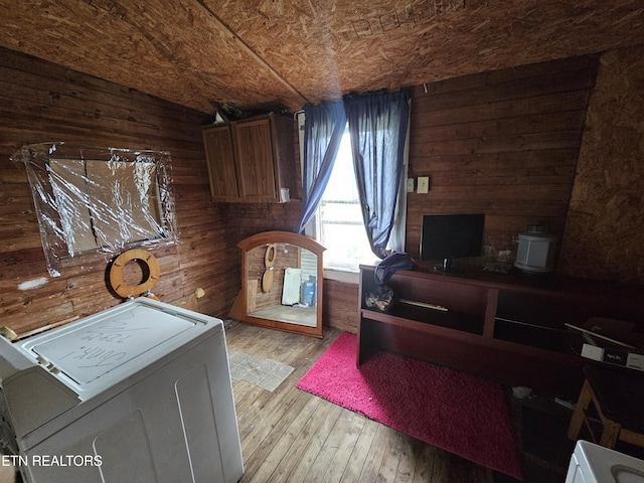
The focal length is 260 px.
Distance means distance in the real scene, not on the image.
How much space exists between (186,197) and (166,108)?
0.78 metres

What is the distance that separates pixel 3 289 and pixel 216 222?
63.1 inches

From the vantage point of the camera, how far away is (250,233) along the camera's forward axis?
299 cm

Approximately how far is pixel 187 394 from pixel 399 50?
208 centimetres

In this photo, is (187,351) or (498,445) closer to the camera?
(187,351)

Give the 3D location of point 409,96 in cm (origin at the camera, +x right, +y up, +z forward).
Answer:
(67, 111, 200)

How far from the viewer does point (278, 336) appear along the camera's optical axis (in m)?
2.62

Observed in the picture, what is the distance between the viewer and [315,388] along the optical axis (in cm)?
191

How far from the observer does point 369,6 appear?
122 centimetres

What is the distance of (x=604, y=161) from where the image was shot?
1.61 m

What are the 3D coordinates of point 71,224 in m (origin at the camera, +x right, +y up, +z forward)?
(-1.67, 0.11, 1.75)

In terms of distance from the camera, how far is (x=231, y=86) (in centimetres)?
205

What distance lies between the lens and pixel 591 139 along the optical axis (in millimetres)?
1622

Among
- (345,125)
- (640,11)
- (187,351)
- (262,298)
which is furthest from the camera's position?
(262,298)

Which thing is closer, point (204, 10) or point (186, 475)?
point (186, 475)

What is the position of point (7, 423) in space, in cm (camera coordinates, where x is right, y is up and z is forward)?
(-79, -45, 65)

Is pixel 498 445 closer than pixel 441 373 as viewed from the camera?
Yes

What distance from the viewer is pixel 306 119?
91.7 inches

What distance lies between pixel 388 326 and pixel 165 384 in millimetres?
1837

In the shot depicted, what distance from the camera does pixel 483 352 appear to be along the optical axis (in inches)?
79.0

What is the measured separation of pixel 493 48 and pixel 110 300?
3134mm

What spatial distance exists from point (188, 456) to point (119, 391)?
0.45 m

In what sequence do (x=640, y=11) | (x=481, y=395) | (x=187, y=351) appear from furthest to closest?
(x=481, y=395)
(x=640, y=11)
(x=187, y=351)
